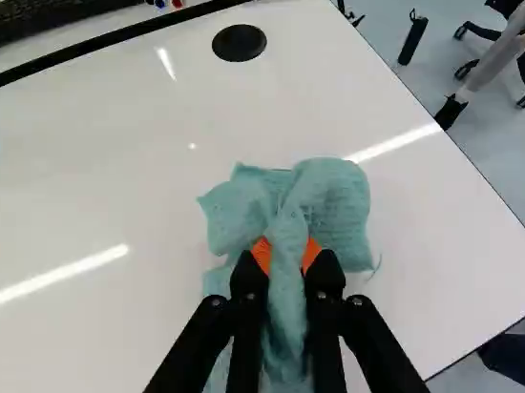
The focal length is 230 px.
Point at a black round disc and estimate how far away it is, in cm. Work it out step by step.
Pixel: (239, 43)
Endpoints: (212, 42), (265, 42)
Apparent size = 265 - 212 = 53 px
True size ≈ 8.8 cm
Distance from the camera = focal length * true size / apparent size = 230 * 8.8 / 53 = 38.2 cm
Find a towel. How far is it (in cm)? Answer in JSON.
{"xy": [319, 200], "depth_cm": 14.8}
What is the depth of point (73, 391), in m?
0.20
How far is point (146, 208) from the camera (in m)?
0.27
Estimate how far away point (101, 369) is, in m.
0.21
